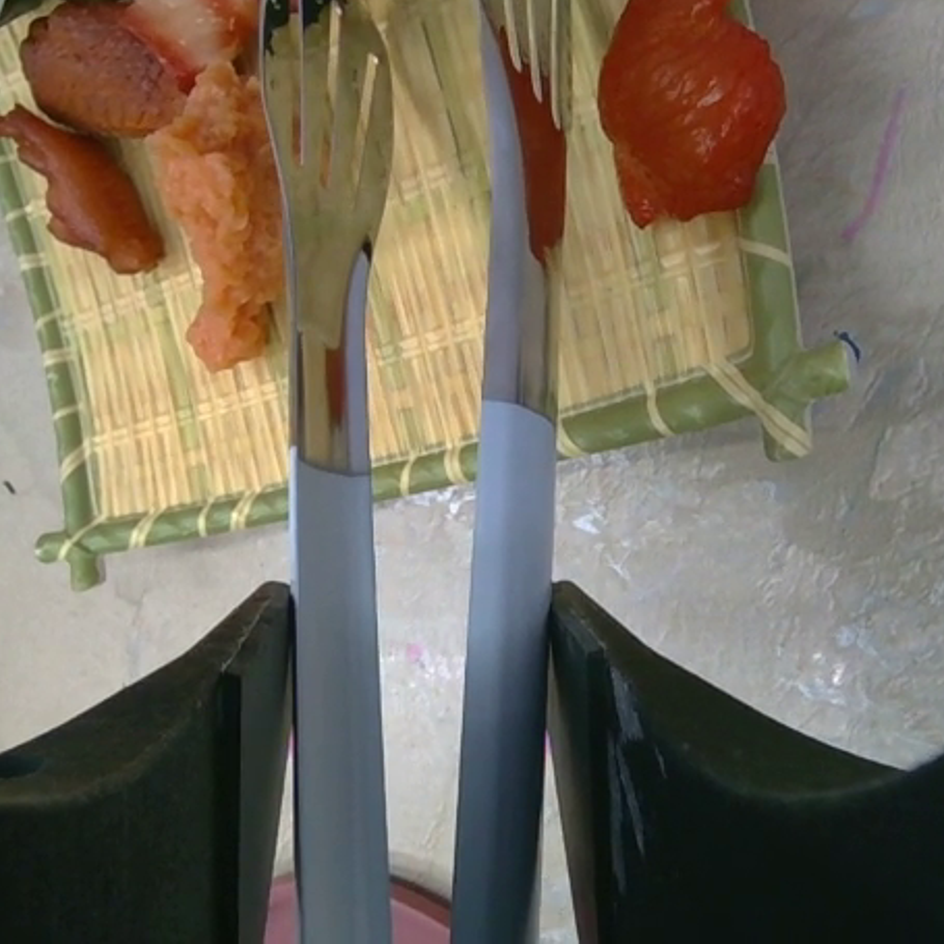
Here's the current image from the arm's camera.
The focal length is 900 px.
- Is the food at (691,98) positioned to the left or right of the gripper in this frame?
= right
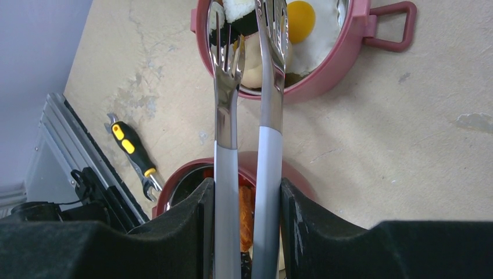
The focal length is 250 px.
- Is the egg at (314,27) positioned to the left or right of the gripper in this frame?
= right
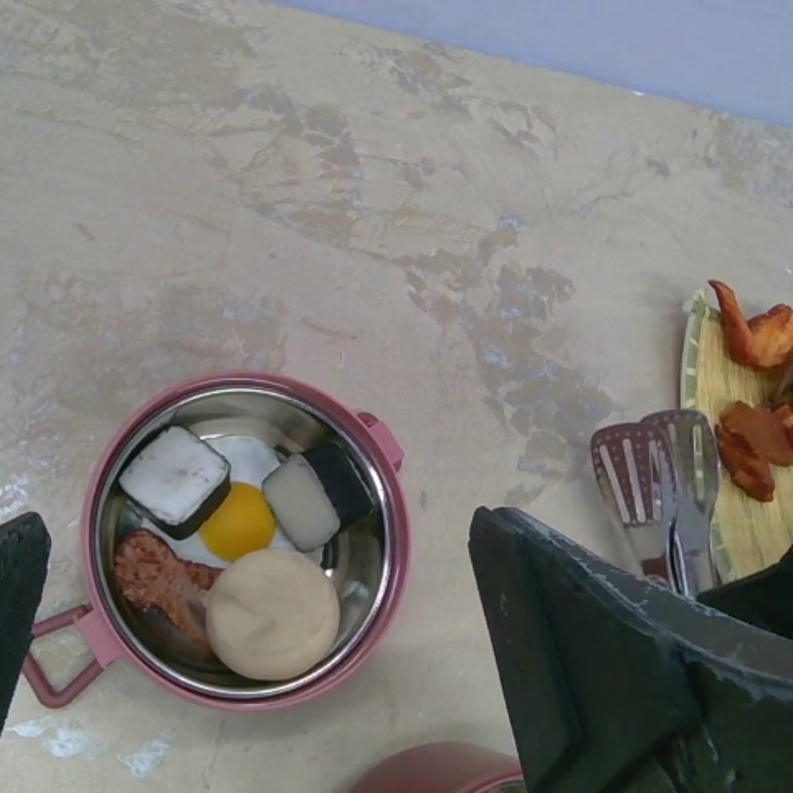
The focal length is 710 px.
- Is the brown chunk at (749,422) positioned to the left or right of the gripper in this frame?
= right
